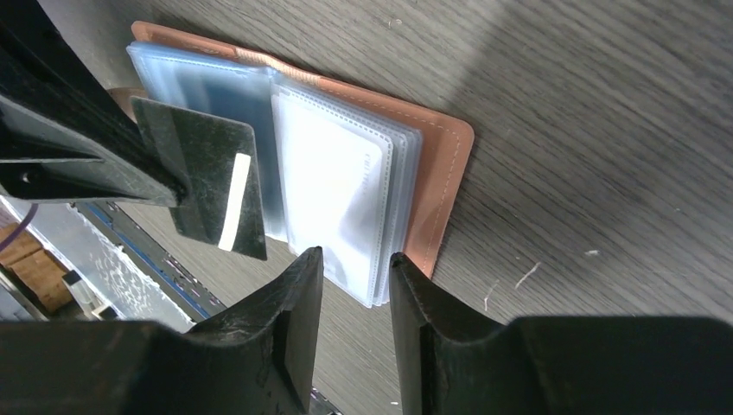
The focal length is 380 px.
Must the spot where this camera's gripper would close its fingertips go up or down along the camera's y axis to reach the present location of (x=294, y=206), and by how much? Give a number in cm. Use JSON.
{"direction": "up", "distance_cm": 2.1}

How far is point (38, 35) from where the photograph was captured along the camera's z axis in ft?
0.495

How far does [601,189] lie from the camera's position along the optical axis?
0.104 m

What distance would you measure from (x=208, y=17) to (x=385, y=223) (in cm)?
11.3

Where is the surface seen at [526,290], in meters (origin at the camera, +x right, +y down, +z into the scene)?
(0.062, 0.029, 0.139)

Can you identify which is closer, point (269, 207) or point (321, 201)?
point (321, 201)

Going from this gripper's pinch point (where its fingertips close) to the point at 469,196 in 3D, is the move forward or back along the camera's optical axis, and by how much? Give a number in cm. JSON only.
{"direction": "back", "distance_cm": 1.9}

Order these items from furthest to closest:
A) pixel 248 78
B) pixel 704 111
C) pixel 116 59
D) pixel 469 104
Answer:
pixel 116 59
pixel 248 78
pixel 469 104
pixel 704 111

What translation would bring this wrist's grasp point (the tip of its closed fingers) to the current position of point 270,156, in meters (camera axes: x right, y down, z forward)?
(-0.038, -0.043, 0.016)

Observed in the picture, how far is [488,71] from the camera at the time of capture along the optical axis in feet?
0.341

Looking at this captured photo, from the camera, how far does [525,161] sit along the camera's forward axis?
0.112m

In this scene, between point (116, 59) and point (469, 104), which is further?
point (116, 59)

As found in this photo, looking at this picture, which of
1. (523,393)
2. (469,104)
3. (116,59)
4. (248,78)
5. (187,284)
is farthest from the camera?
(187,284)

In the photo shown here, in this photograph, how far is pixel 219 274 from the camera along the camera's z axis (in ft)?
1.034

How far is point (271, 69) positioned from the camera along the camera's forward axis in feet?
0.476

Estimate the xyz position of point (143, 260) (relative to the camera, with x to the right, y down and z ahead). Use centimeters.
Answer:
(-24.3, 5.4, 41.3)

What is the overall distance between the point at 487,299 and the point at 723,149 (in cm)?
9.1

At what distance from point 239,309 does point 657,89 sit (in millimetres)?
109

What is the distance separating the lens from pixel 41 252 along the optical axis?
3377 mm

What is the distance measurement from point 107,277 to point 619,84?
2.361 ft

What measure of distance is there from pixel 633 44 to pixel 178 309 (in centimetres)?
49.0

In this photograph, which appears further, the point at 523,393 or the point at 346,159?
the point at 346,159

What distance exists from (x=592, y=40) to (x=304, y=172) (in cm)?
10.3

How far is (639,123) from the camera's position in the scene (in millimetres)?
91

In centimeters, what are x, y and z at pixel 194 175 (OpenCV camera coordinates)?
(-7.5, -1.6, 16.7)

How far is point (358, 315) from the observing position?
0.219 metres

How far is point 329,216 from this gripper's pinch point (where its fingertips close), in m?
0.021
